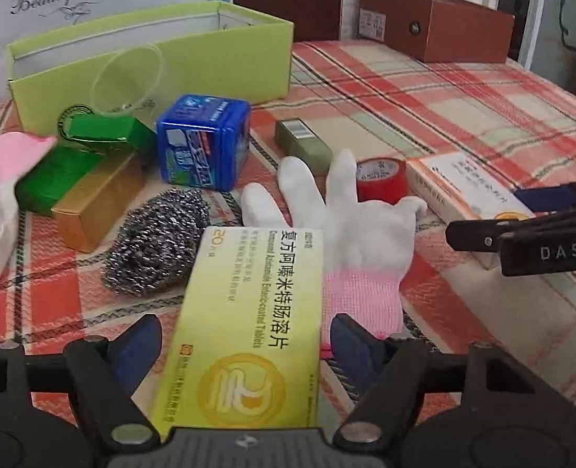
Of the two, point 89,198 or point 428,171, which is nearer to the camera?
point 89,198

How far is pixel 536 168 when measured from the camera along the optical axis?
0.352m

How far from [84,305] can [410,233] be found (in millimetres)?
189

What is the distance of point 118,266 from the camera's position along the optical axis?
18.5 centimetres

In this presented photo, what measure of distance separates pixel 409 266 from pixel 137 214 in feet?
0.506

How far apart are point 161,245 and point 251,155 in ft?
0.481

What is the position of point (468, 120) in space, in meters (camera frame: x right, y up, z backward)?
(0.223, 0.136, -0.424)

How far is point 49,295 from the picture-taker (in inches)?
7.57

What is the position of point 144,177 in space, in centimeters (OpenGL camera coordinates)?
(-11.1, 4.4, -28.6)

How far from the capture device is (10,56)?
289 mm

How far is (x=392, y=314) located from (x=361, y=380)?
0.093 m

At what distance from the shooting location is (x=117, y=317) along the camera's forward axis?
0.186 metres

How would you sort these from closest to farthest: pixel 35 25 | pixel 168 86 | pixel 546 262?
pixel 546 262
pixel 168 86
pixel 35 25

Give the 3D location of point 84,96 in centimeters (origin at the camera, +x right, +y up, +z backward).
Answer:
(-16.3, 11.3, -27.1)

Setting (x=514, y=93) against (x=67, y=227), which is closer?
(x=67, y=227)

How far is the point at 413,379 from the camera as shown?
79 mm

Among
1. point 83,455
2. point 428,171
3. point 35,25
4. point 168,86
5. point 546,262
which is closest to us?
point 83,455

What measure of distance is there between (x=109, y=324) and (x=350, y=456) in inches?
6.46

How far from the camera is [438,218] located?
0.274 meters

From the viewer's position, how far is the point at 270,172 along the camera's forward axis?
300mm

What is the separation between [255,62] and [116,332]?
0.943ft

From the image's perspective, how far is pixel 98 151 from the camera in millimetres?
273

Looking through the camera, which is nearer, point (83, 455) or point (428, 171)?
point (83, 455)
